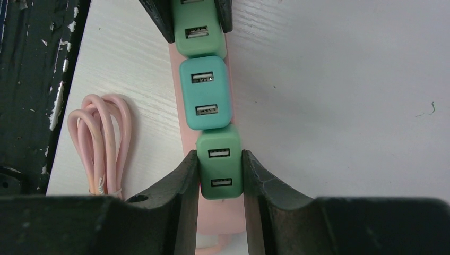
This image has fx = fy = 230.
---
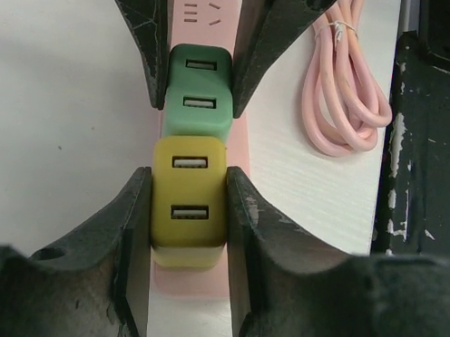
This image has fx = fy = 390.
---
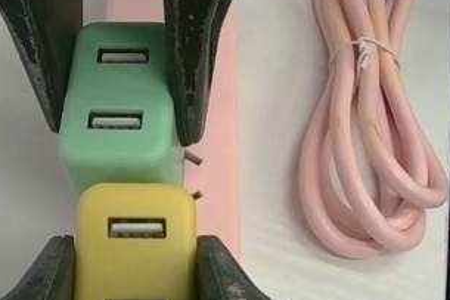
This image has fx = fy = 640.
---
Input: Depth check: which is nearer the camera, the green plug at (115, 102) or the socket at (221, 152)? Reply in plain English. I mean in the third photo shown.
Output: The green plug is closer to the camera.
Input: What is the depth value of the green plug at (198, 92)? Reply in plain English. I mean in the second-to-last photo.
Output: Approximately 15cm.
